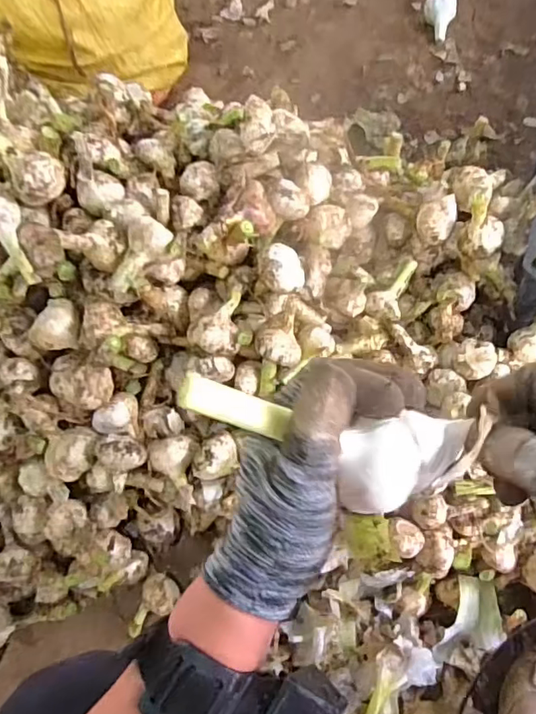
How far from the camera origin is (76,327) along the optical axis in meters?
0.66

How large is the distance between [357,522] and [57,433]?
1.197ft

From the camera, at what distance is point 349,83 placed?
1132 millimetres

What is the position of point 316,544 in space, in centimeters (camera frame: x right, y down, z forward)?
(2.4, 9.0, 23.3)

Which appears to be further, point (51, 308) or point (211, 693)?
point (51, 308)

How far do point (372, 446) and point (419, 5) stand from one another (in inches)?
50.08

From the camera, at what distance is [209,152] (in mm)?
711

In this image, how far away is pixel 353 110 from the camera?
3.601 feet

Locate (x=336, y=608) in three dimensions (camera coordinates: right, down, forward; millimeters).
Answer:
(93, 340, 645)

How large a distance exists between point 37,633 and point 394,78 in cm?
115.5

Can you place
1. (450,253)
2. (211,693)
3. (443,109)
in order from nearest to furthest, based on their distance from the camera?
(211,693) < (450,253) < (443,109)

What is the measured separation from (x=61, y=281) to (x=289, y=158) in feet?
0.99

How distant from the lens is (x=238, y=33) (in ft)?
4.06

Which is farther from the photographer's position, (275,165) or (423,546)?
(275,165)

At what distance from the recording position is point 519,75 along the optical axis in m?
1.11

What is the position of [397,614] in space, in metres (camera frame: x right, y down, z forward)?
(0.174, 0.348, 0.633)

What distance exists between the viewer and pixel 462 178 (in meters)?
0.72

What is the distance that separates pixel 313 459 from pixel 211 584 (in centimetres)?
8.1

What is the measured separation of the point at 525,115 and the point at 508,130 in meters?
0.06

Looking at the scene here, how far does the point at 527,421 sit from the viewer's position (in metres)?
0.26

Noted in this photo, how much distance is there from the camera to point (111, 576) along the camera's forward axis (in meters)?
0.67

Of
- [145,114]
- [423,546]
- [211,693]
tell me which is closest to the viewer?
[211,693]
